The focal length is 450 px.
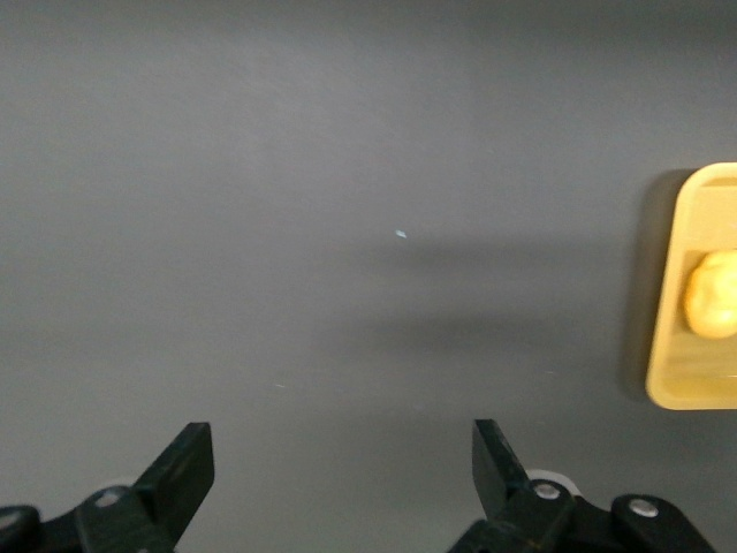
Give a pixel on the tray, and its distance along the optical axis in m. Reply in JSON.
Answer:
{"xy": [674, 380], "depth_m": 0.495}

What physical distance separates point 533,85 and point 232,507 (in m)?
0.58

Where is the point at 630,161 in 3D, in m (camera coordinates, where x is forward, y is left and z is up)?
(0.439, -0.256, 0.119)

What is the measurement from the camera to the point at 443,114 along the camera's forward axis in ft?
1.41

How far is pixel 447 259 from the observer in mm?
465

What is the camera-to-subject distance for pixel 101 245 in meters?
0.46

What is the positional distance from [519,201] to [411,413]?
262mm

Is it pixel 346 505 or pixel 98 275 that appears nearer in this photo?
pixel 98 275

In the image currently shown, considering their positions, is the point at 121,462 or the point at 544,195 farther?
the point at 121,462

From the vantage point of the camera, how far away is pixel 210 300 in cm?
47.7

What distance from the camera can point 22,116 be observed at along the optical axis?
1.409 feet

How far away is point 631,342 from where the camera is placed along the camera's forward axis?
1.605 ft

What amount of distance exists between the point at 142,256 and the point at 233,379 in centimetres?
16.5

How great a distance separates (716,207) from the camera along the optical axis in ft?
1.47

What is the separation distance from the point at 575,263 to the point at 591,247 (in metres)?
0.02

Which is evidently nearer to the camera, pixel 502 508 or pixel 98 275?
pixel 502 508

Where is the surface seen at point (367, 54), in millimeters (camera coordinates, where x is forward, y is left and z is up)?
(415, 4, 212)

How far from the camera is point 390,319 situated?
0.48 metres
